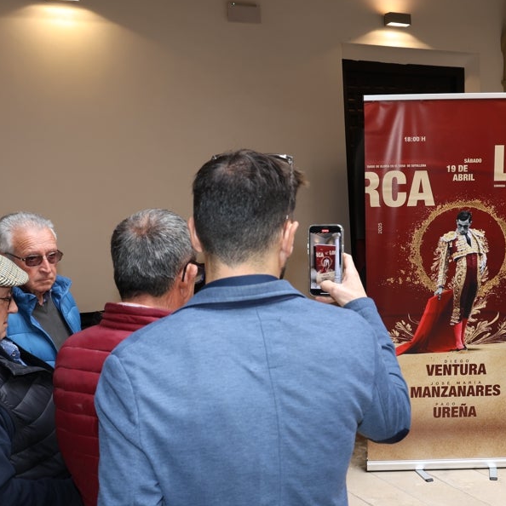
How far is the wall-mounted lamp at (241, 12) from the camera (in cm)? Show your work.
Opposite edges: (225, 11), (261, 13)
Actual size ≈ 33.6 cm
Size in the image = √((261 - 225)² + (13 - 11)²) = 36 px
Focal length ≈ 700 px
Depth = focal length · actual size / size in the image = 700 · 33.6 / 36 = 653.3 cm
